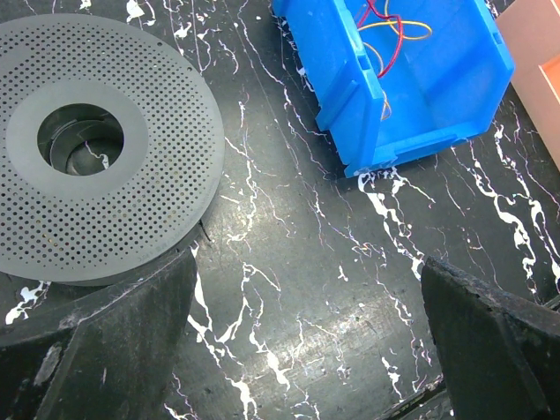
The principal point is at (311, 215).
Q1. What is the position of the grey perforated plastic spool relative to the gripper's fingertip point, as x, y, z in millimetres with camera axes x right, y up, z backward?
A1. (-167, 11, -98)

